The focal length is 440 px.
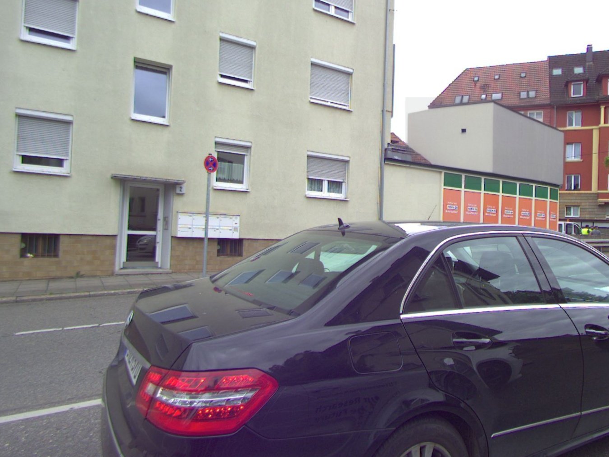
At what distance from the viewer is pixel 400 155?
15693mm

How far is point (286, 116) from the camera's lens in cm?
1374

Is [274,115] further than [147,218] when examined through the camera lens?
No

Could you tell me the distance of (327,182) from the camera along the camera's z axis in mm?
14812

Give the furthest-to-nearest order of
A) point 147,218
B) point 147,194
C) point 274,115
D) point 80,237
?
point 147,194
point 147,218
point 274,115
point 80,237

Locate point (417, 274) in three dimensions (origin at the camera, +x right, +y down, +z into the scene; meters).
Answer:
(0.93, 0.36, 3.58)

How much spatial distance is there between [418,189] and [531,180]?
6.97 meters

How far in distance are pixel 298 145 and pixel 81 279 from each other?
6.98 m

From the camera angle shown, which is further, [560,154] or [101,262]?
[560,154]

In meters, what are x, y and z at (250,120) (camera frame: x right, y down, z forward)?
(-1.58, -3.07, 13.19)

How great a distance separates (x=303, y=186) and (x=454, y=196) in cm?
680

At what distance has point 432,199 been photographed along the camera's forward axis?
16.8m

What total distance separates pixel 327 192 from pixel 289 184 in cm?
147

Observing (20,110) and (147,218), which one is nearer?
(20,110)

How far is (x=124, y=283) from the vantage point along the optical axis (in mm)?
9965

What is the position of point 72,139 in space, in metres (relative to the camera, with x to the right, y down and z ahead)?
(-5.54, -2.07, 11.12)

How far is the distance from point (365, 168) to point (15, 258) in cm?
1012

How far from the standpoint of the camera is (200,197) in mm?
12606

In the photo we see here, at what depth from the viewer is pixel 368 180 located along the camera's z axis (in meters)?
15.3

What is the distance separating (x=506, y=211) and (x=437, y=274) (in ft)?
56.8

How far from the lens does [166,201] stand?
40.4 ft

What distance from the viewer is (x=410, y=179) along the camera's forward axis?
53.4 ft

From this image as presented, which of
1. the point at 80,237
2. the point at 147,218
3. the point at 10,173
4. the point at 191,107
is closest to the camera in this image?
the point at 10,173
